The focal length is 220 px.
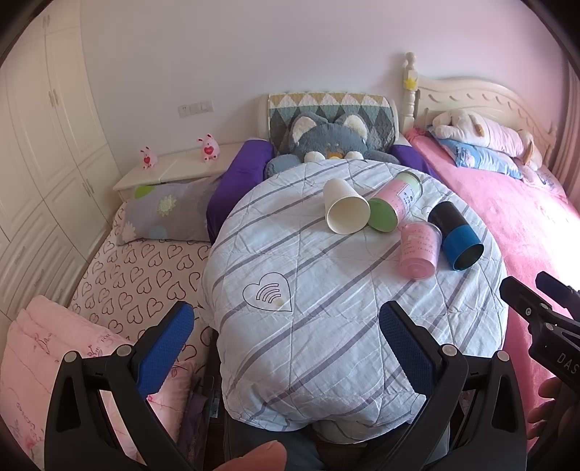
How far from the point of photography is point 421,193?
1.231ft

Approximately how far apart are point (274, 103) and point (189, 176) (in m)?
0.606

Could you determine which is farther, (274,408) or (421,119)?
(421,119)

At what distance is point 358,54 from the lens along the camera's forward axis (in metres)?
0.869

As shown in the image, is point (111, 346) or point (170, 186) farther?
point (170, 186)

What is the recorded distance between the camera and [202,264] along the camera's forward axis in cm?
90.0

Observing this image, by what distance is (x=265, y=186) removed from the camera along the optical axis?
487 millimetres

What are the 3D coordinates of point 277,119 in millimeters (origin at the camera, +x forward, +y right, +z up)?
(1037, -40, 615)

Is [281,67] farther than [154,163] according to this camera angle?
No

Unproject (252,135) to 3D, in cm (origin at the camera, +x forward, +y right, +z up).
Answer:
(130.1, -20.7, 65.5)

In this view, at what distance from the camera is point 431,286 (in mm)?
272

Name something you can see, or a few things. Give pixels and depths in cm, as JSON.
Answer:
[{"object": "white nightstand", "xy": [174, 166], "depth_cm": 125.5}, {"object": "heart-print mattress", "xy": [137, 267], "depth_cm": 91.7}, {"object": "striped cloth", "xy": [326, 307], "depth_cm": 27.3}, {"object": "black-and-blue cup", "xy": [455, 236], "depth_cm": 27.1}, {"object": "white paper cup", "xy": [345, 212], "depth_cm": 35.2}, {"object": "pink-and-green cup", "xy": [394, 206], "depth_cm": 31.8}]

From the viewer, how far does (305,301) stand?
0.282 m

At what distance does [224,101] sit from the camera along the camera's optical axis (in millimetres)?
1156

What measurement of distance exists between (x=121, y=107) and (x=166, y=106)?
451 mm

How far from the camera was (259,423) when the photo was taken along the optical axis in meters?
0.277

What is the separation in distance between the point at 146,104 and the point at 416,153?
5.672 feet

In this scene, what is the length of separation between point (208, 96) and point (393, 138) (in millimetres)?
1118
